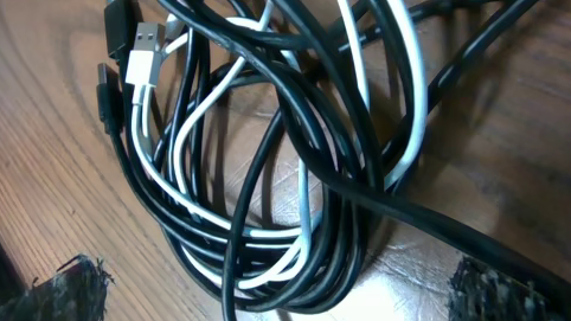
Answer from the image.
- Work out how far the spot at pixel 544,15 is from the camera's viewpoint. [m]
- 0.102 metres
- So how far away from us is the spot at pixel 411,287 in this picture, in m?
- 0.121 metres
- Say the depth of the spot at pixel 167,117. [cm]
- 17.4 centimetres
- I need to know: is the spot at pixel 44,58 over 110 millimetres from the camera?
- Yes
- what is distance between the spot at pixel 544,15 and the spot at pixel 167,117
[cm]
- 14.2 centimetres
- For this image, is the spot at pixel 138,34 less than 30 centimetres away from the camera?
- Yes
